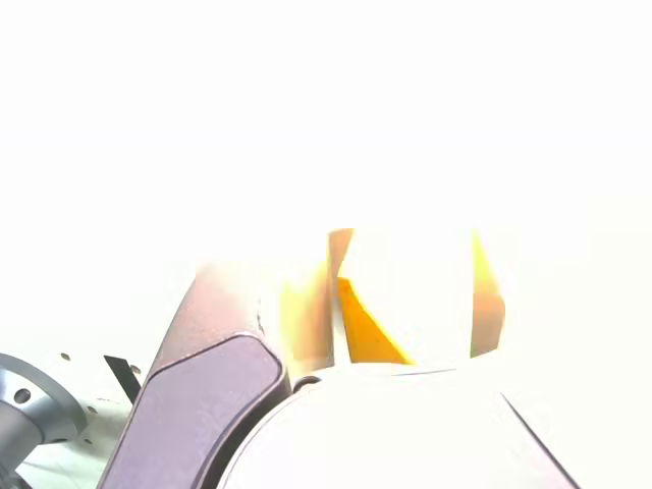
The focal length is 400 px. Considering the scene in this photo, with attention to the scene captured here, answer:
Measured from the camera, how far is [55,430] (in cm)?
32.9

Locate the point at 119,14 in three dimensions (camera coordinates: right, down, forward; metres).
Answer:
(-0.074, -0.084, 0.144)

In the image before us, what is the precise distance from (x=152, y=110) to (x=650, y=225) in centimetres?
18.7

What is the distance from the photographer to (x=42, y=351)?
29.9cm

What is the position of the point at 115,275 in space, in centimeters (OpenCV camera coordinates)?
(-11.7, 1.7, 22.2)

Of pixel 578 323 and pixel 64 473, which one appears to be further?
pixel 64 473

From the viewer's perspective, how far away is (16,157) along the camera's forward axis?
0.20 metres

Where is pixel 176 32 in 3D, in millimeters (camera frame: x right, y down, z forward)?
(-53, -77, 142)

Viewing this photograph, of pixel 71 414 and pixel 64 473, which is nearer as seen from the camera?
pixel 71 414

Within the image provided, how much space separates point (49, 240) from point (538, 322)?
25.4 centimetres

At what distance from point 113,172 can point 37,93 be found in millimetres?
44

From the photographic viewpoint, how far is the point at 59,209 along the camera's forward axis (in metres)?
0.21

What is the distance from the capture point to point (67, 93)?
16.8 cm

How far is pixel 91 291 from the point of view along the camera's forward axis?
0.24 metres

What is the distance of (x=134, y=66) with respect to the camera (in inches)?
6.03

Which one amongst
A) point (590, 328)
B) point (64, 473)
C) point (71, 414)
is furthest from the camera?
point (64, 473)

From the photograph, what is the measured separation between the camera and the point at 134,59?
0.497 feet

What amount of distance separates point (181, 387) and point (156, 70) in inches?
5.16

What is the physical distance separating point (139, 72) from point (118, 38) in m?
0.01

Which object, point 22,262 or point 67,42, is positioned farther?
point 22,262

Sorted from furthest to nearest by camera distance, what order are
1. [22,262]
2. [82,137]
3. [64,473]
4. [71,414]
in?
1. [64,473]
2. [71,414]
3. [22,262]
4. [82,137]

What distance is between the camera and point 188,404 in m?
0.06

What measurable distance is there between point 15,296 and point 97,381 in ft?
0.28
